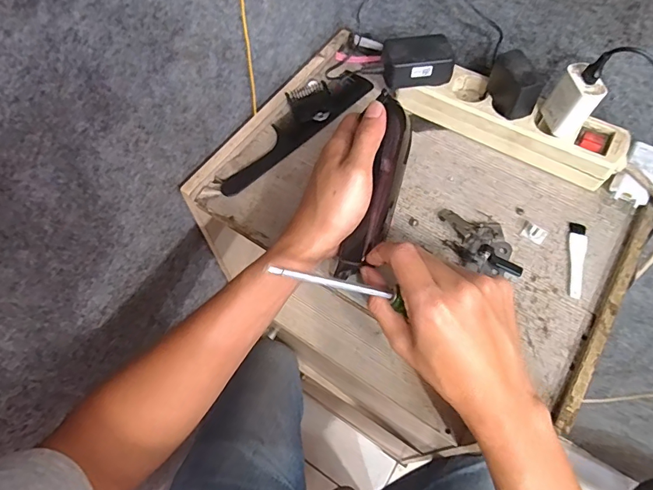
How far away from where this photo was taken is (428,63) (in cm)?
42.6

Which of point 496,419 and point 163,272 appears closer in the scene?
point 496,419

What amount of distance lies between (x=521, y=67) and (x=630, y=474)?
1.073 m

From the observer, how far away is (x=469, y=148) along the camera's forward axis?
0.460 meters

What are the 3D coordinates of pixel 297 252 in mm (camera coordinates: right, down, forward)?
(-24, 6, 352)

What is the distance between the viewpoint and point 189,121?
1.337 ft

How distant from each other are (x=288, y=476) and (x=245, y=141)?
472 millimetres

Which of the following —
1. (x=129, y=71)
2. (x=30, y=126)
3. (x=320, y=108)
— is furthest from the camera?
(x=320, y=108)

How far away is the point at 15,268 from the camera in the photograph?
1.068ft

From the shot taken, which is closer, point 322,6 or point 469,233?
point 469,233

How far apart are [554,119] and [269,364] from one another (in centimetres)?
57.2

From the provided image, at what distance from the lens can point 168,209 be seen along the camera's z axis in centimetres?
44.6

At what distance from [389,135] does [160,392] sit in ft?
0.931

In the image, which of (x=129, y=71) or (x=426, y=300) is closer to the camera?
(x=426, y=300)

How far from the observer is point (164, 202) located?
17.14 inches

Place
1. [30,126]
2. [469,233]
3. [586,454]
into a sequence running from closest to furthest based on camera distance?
[30,126], [469,233], [586,454]

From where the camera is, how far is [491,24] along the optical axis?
17.09 inches

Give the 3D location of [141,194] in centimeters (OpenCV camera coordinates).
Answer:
(-17.2, -4.7, 40.2)

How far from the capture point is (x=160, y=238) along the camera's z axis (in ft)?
1.508

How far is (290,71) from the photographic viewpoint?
505mm

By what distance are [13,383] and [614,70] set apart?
616mm

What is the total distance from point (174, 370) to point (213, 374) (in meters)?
0.033

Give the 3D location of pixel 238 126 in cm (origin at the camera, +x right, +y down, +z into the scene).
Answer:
(-9.6, -12.9, 47.3)
